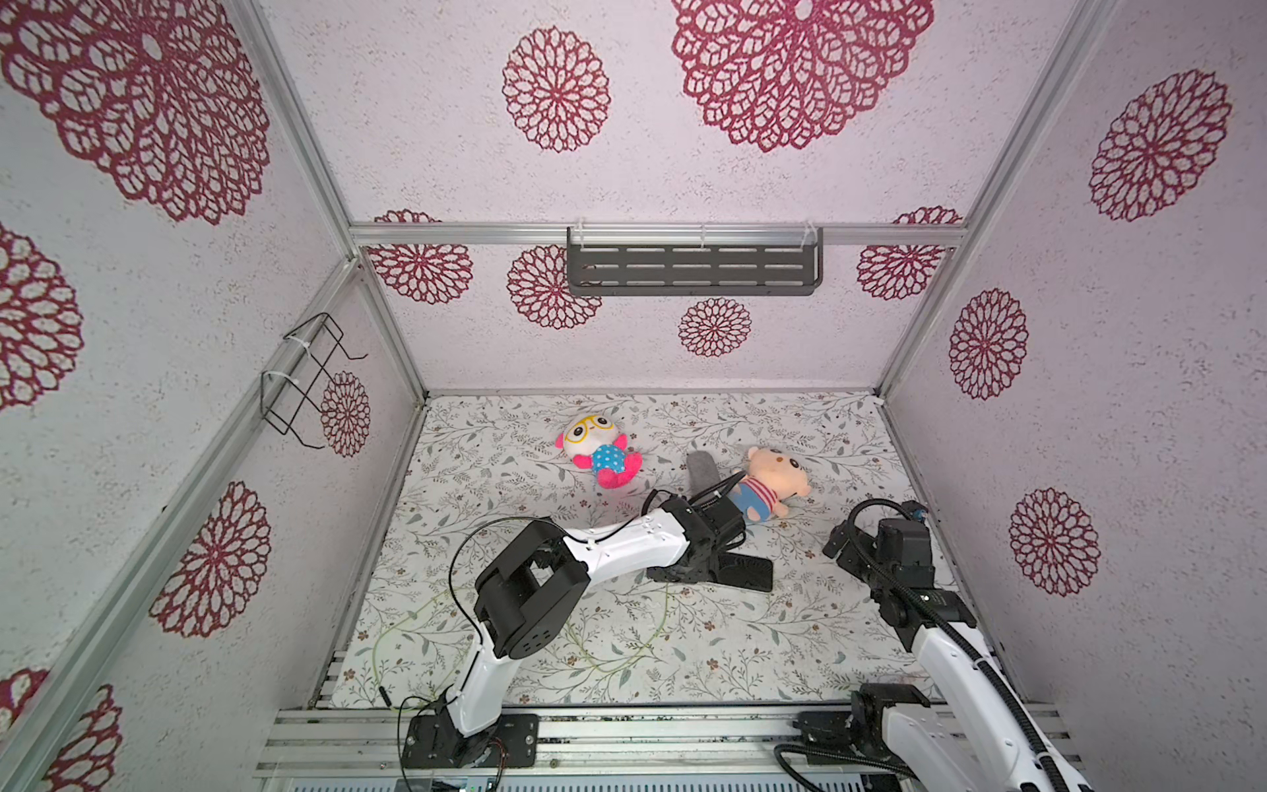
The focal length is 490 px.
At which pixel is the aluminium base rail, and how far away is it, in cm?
(615, 744), 76.6 cm
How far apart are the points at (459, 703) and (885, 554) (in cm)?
59.0
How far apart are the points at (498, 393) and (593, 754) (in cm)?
84.4
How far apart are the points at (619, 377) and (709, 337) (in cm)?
24.9
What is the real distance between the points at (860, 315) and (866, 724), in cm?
83.2
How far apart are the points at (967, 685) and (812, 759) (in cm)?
33.6
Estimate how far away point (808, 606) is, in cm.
89.4
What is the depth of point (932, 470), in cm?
110.2
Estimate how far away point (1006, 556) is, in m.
0.89
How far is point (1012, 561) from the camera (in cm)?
87.3
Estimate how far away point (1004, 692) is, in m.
0.48
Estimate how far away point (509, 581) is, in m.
0.52
